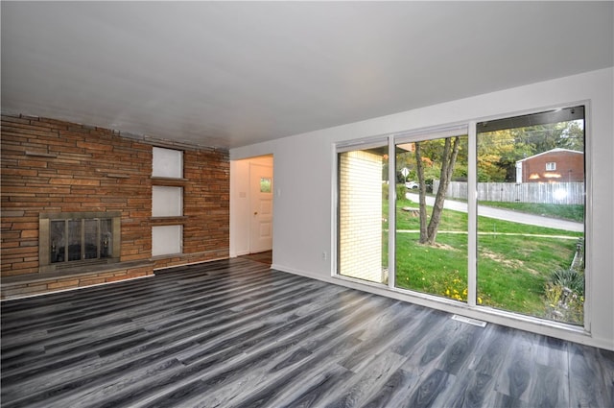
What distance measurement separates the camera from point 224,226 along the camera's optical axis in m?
6.47

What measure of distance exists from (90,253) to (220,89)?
3.61 meters

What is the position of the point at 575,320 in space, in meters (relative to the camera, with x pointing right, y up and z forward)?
(2.61, -1.13, 2.81)

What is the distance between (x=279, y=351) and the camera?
8.16 feet

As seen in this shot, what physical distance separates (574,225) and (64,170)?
6541mm

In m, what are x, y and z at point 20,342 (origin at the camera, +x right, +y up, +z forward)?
(-2.59, -1.25, 2.62)

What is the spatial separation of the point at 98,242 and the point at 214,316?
114 inches

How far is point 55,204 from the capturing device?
4.30 meters

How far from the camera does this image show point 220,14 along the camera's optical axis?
1.89m

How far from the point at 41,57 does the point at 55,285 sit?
325cm

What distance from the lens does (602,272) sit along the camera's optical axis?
2.61 meters

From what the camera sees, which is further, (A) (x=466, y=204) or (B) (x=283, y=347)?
(A) (x=466, y=204)

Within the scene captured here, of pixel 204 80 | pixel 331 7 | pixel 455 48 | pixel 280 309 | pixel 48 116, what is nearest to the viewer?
pixel 331 7

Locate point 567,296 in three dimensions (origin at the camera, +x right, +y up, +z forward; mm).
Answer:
(2623, -928, 2914)

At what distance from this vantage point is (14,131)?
13.0 feet

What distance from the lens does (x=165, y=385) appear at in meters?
2.02

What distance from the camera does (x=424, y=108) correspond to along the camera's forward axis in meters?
3.70

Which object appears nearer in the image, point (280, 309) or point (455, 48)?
point (455, 48)

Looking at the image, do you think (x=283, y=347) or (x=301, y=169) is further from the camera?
(x=301, y=169)

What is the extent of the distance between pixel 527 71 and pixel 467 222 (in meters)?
1.63

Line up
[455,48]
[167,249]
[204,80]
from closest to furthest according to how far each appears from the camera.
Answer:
[455,48] → [204,80] → [167,249]

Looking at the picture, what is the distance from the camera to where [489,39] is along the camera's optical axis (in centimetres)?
216

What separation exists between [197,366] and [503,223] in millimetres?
3411
